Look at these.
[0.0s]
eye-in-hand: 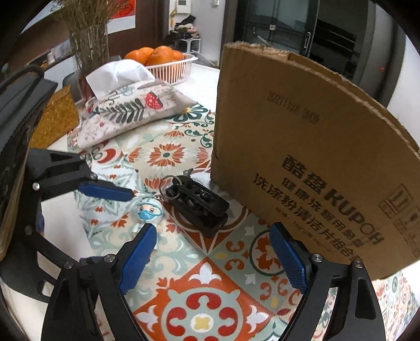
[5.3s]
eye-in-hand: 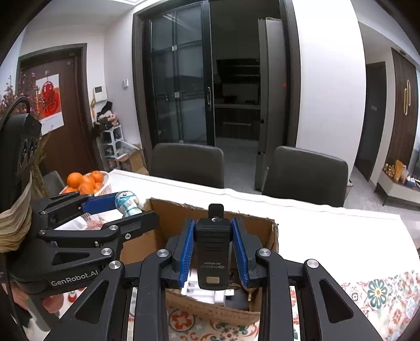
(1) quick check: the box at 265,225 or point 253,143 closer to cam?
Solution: box at 265,225
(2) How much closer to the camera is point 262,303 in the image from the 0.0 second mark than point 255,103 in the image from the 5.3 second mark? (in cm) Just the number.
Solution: 276.8
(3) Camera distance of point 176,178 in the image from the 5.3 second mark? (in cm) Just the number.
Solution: 70.1
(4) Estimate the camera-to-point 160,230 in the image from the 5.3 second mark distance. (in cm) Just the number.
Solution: 33.2
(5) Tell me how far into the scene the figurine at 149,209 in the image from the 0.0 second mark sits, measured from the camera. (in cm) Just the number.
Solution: 14.2
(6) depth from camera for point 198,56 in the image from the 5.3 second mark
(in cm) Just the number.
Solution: 112.4
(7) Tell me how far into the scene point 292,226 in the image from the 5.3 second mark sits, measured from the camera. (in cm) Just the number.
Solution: 40.3
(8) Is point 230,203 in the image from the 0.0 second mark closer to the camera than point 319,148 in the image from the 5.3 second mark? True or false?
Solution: true
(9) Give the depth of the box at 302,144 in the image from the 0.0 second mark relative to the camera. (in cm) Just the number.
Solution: 8.5
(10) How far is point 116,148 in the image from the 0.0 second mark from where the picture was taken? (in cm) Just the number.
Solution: 22.8
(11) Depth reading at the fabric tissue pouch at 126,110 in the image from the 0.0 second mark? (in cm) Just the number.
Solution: 22.0
